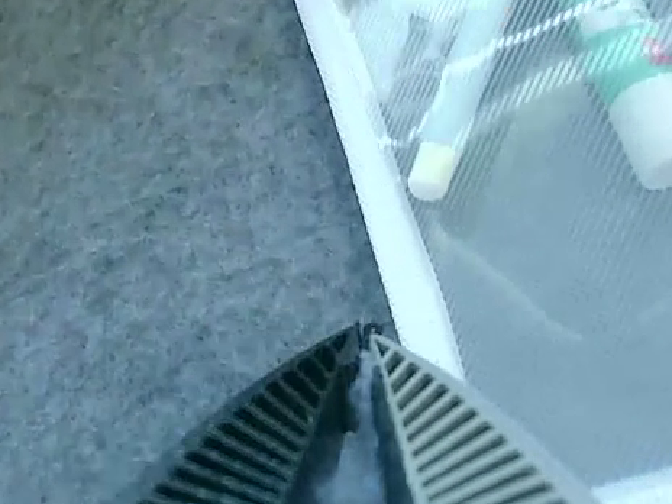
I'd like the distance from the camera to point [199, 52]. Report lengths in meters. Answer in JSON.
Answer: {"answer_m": 0.27}
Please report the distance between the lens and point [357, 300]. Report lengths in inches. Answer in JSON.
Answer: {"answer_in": 8}
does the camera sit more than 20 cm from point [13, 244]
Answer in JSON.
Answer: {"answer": true}
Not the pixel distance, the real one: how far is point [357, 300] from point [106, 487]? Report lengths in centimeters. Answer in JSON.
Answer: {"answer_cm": 10}
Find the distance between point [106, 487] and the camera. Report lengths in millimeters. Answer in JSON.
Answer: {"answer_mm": 214}
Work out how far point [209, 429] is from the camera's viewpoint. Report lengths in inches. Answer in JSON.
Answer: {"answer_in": 4}
